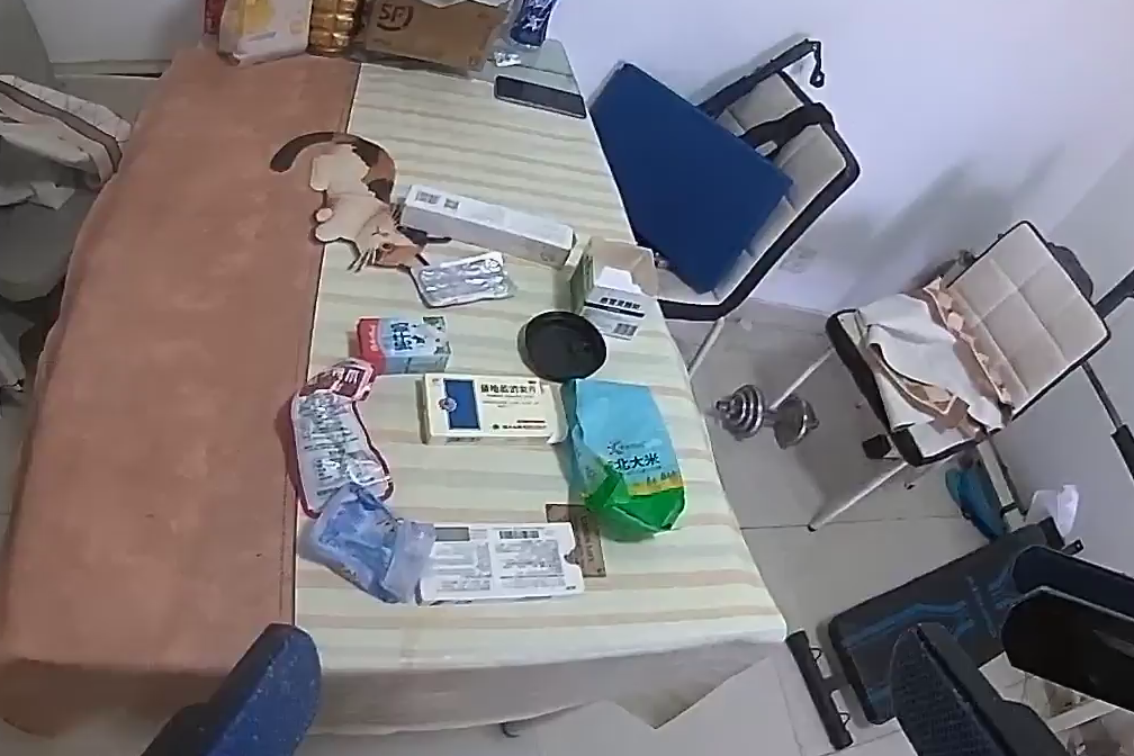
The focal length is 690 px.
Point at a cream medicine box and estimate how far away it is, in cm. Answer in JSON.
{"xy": [462, 406], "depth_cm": 65.9}
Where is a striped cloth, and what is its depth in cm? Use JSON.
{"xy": [682, 614], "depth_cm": 62.7}
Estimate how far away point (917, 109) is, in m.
1.493
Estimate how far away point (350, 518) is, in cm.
52.9
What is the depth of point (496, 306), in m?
0.754
